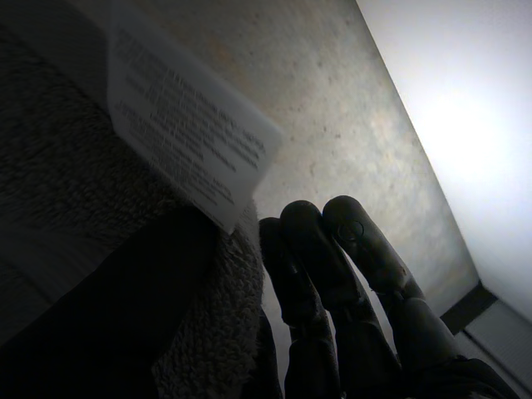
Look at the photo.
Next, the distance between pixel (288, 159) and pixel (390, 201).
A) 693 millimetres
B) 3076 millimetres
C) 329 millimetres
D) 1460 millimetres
C)
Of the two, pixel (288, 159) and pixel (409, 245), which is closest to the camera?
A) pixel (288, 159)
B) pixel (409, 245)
A)
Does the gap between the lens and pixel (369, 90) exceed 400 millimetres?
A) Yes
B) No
A)
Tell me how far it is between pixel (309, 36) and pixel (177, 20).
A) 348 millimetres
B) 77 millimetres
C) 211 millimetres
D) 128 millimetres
C)
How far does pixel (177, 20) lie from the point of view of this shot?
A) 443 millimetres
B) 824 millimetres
A)
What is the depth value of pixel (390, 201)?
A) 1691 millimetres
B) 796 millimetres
B)
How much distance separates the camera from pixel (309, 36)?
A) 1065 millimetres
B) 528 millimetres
B)
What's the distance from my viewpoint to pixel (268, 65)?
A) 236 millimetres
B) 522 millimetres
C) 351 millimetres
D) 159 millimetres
B)
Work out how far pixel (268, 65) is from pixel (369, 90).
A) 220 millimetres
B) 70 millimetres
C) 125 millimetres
A)
